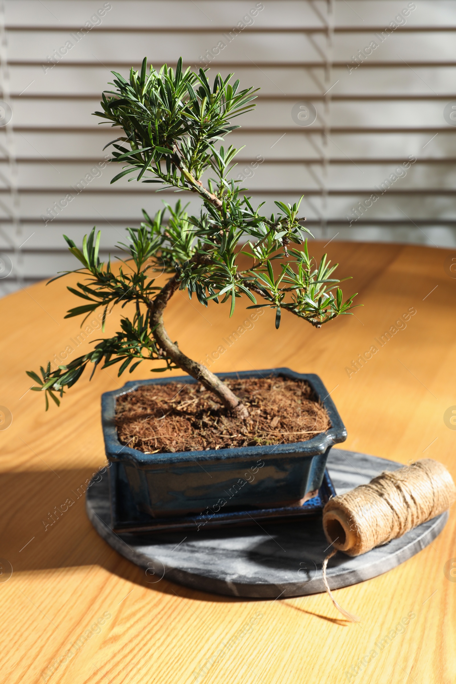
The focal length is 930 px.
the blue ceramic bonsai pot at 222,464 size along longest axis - 18.9 cm
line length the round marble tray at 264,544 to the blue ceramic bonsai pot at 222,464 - 8.1 cm
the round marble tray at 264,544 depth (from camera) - 76.4 cm
